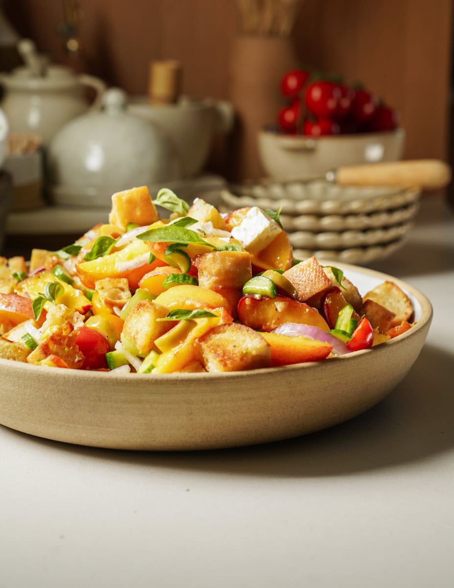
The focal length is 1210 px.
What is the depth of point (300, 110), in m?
1.244
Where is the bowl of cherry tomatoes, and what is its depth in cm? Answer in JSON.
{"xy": [327, 128], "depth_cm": 122.4}
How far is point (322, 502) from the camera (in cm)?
65.9
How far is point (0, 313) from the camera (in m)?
0.748
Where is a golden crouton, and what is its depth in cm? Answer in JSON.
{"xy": [233, 349], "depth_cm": 67.1}
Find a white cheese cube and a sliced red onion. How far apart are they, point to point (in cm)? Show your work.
White cheese cube: at (255, 230), depth ~ 73.4 cm
Sliced red onion: at (313, 335), depth ~ 69.8 cm
Gap across the image ~ 7.0 cm
Depth gap = 73.4 - 69.8 = 3.6 cm
Distance = sqrt(gap across the image**2 + depth gap**2) = sqrt(7.0**2 + 3.6**2) = 7.9 cm
